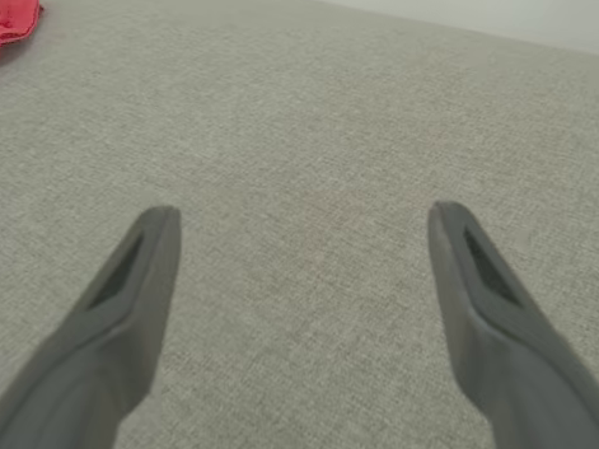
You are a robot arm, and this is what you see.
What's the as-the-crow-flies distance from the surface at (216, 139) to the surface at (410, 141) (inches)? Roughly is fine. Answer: roughly 3 in
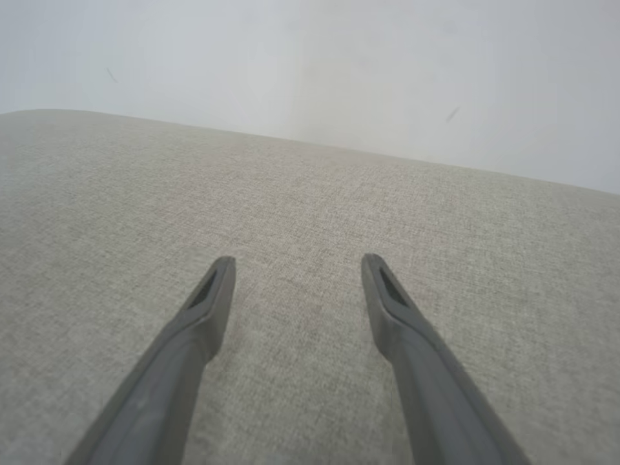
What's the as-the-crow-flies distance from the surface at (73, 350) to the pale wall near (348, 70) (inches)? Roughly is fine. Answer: roughly 15 in
